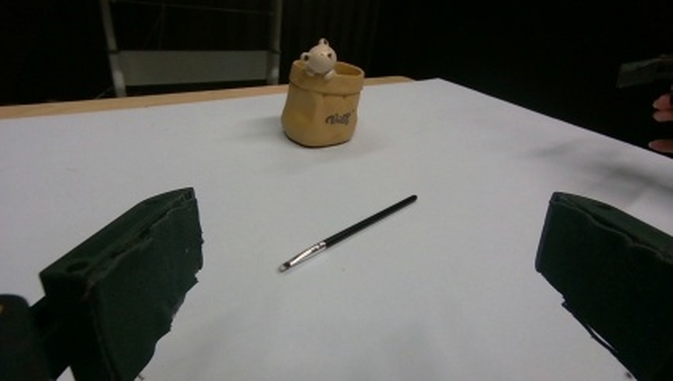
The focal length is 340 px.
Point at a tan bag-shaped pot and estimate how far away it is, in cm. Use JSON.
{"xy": [318, 118], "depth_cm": 34.7}
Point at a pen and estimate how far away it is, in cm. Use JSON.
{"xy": [330, 242], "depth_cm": 23.7}
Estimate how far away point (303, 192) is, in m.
0.29
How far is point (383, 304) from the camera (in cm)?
20.1
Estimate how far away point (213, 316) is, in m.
0.18
